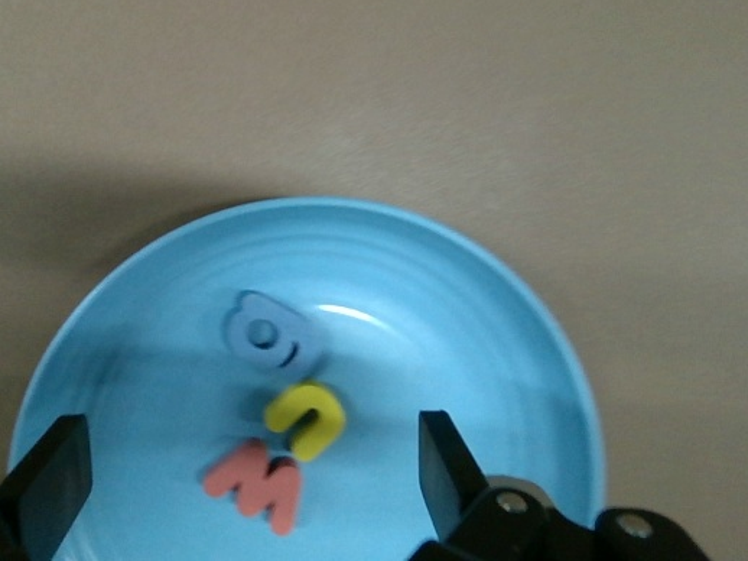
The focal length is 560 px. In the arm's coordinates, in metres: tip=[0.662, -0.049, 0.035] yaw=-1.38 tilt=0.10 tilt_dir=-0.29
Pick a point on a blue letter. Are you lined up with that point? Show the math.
Blue letter: pixel (267, 336)
Where the gripper would land: (256, 382)
Error right in the picture ≈ 0.005 m
Error up in the picture ≈ 0.016 m
Picture right, in the arm's axes = (cos(yaw), sin(yaw)) = (cos(-1.38), sin(-1.38)) = (0.190, -0.982)
Picture up, in the arm's axes = (-sin(yaw), cos(yaw)) = (0.982, 0.190)
Move = error right × picture right + error up × picture up = 0.005 × (0.190, -0.982) + 0.016 × (0.982, 0.190) = (0.017, -0.002) m
Goal = tip + move = (0.662, -0.049) + (0.017, -0.002) = (0.679, -0.051) m
Distance to move = √(0.017² + (-0.002)²) = 0.017 m
Lined up (within 0.02 m)? 0.017 < 0.02, so yes
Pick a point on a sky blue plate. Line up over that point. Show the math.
Sky blue plate: pixel (477, 346)
Where the gripper would land: (256, 382)
Error right in the picture ≈ 0.078 m
Error up in the picture ≈ 0.012 m
Picture right, in the arm's axes = (cos(yaw), sin(yaw)) = (cos(-1.38), sin(-1.38)) = (0.190, -0.982)
Picture up, in the arm's axes = (-sin(yaw), cos(yaw)) = (0.982, 0.190)
Move = error right × picture right + error up × picture up = 0.078 × (0.190, -0.982) + 0.012 × (0.982, 0.190) = (0.027, -0.074) m
Goal = tip + move = (0.662, -0.049) + (0.027, -0.074) = (0.689, -0.123) m
Distance to move = √(0.027² + (-0.074)²) = 0.079 m
Lined up before the move (within 0.02 m)? 0.079 ≥ 0.02, so no
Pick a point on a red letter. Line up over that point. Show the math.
Red letter: pixel (256, 482)
Where the gripper would land: (256, 382)
Error right in the picture ≈ 0.000 m
Error up in the picture ≈ -0.034 m
Picture right, in the arm's axes = (cos(yaw), sin(yaw)) = (cos(-1.38), sin(-1.38)) = (0.190, -0.982)
Picture up, in the arm's axes = (-sin(yaw), cos(yaw)) = (0.982, 0.190)
Move = error right × picture right + error up × picture up = 0.000 × (0.190, -0.982) + (-0.034) × (0.982, 0.190) = (-0.033, -0.006) m
Goal = tip + move = (0.662, -0.049) + (-0.033, -0.006) = (0.629, -0.055) m
Distance to move = √((-0.033)² + (-0.006)²) = 0.034 m
Lined up before the move (within 0.02 m)? 0.034 ≥ 0.02, so no
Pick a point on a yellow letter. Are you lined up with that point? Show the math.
Yellow letter: pixel (306, 422)
Where the gripper would land: (256, 382)
Error right in the picture ≈ 0.019 m
Error up in the picture ≈ -0.015 m
Picture right, in the arm's axes = (cos(yaw), sin(yaw)) = (cos(-1.38), sin(-1.38)) = (0.190, -0.982)
Picture up, in the arm's axes = (-sin(yaw), cos(yaw)) = (0.982, 0.190)
Move = error right × picture right + error up × picture up = 0.019 × (0.190, -0.982) + (-0.015) × (0.982, 0.190) = (-0.011, -0.022) m
Goal = tip + move = (0.662, -0.049) + (-0.011, -0.022) = (0.651, -0.071) m
Distance to move = √((-0.011)² + (-0.022)²) = 0.025 m
Lined up (within 0.02 m)? 0.025 ≥ 0.02, so no
